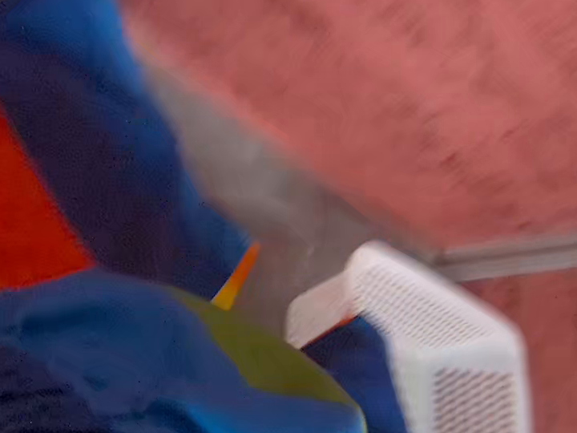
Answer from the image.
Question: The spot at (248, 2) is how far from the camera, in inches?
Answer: approx. 18.5 inches

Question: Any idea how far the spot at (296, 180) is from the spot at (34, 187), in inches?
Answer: approx. 13.4 inches

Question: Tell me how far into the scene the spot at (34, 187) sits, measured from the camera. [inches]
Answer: approx. 14.0 inches

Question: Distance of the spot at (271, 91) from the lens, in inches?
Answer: approx. 22.8 inches

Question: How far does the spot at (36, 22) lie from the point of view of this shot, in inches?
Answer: approx. 15.4 inches

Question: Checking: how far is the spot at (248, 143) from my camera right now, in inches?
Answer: approx. 23.3 inches

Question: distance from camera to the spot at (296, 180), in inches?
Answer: approx. 25.3 inches

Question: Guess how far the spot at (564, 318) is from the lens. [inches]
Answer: approx. 31.9 inches

